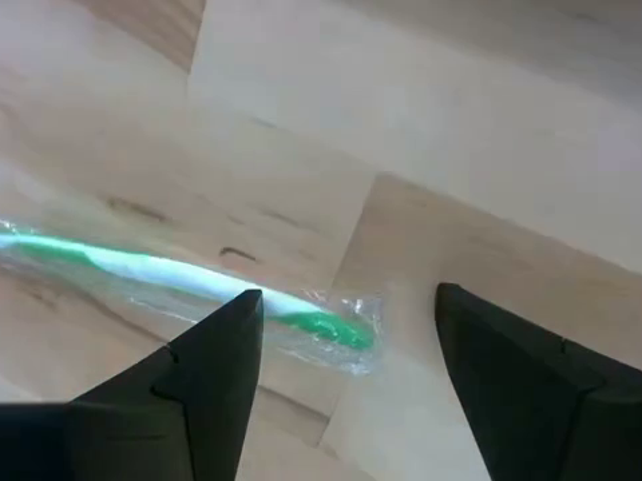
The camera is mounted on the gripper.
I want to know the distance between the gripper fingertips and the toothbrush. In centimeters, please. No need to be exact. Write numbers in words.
six centimetres
